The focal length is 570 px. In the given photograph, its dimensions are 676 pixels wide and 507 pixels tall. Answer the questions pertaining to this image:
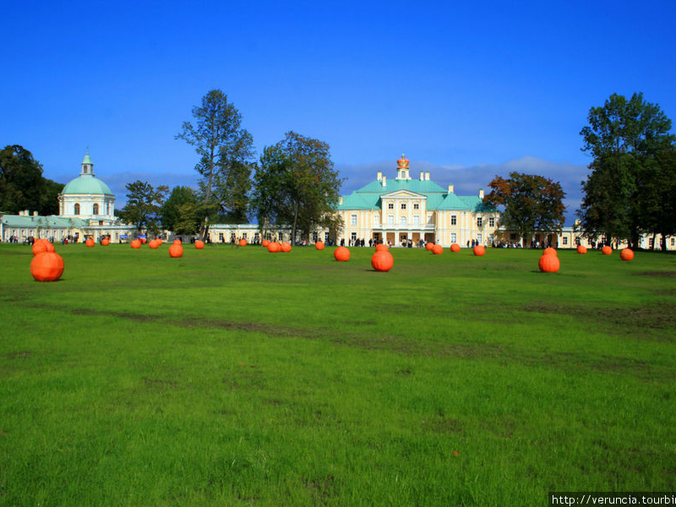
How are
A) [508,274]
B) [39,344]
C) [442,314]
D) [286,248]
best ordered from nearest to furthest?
1. [39,344]
2. [442,314]
3. [508,274]
4. [286,248]

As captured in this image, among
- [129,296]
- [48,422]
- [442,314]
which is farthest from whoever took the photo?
[129,296]

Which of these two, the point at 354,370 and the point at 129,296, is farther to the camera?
the point at 129,296

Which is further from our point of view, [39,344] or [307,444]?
[39,344]

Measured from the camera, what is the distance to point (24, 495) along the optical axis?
4436mm

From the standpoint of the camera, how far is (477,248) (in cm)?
5562

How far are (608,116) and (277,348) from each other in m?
82.5

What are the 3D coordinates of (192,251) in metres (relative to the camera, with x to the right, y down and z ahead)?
(-15.41, -0.22, 60.06)

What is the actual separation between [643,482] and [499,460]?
1137 mm

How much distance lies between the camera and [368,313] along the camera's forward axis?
46.8 feet

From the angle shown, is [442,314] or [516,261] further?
[516,261]

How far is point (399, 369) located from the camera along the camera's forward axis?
830 cm

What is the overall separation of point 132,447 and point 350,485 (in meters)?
2.12

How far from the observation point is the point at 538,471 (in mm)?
4913

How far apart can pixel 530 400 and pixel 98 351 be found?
670cm

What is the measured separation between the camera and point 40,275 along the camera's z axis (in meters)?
21.9

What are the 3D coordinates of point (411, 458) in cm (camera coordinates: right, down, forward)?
(66, 183, 511)

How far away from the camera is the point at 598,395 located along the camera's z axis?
707cm

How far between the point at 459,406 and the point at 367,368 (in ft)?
6.59

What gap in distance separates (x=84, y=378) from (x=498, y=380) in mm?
5532

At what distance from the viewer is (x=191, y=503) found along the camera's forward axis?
172 inches

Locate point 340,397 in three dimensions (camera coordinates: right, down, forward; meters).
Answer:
(0.03, 1.72, 6.82)

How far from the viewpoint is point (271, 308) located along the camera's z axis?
582 inches
